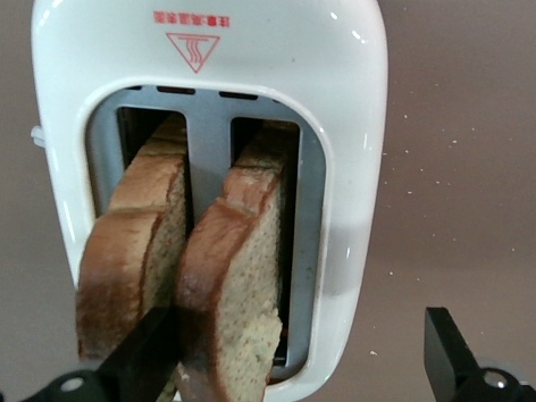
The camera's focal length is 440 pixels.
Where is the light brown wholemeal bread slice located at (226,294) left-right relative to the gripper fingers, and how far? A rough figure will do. Left by 2 cm
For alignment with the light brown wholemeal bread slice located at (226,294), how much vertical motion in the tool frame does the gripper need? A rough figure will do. Up by 2 cm
